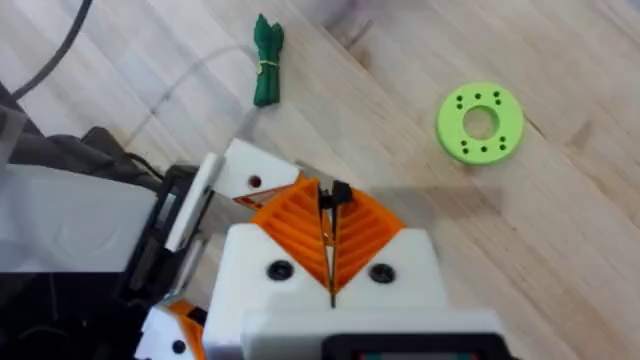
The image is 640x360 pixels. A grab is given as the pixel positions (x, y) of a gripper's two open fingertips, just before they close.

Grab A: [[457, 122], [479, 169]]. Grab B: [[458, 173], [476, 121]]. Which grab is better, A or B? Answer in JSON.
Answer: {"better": "B", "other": "finger_hits_object"}

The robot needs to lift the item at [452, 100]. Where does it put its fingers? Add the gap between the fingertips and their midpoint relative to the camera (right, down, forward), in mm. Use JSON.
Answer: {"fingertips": [[475, 125], [503, 167]], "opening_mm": 54, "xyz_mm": [181, -31, 401]}

